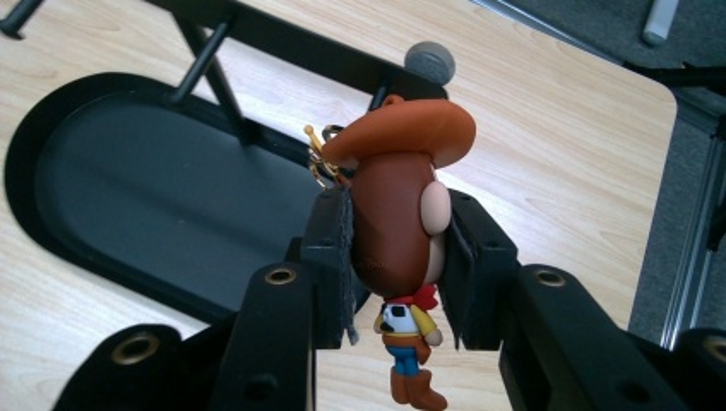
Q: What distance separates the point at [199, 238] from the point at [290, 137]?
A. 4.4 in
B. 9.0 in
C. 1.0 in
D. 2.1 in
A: A
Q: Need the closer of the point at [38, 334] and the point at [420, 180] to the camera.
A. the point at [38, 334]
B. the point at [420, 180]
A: B
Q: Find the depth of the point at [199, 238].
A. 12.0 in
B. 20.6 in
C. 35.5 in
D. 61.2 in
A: A
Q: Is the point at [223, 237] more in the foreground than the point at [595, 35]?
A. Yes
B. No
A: A
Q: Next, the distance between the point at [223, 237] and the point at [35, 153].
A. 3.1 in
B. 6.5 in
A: B
